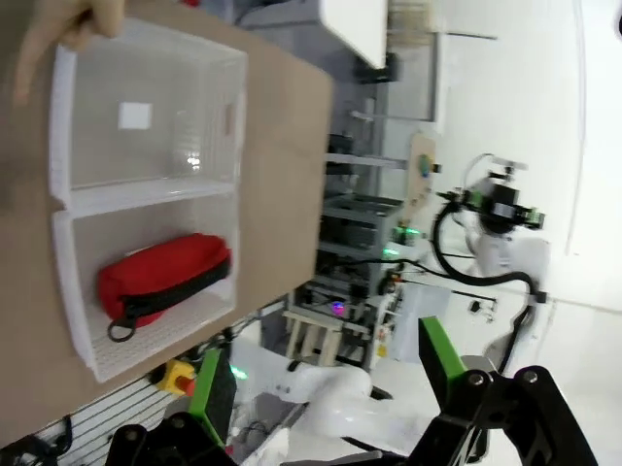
* **which farther the baskets located at (x=147, y=199) or the spot at pixel (x=569, y=337):** the spot at pixel (x=569, y=337)
* **which farther the spot at pixel (x=175, y=247) or the white label located at (x=134, y=116):** the spot at pixel (x=175, y=247)
* **which farther the spot at pixel (x=604, y=171) or the spot at pixel (x=88, y=156):** the spot at pixel (x=604, y=171)
* **which farther the spot at pixel (x=451, y=78) or the spot at pixel (x=239, y=422):** the spot at pixel (x=451, y=78)
* **lens-to-spot at pixel (x=386, y=316) distance:** 2507 mm
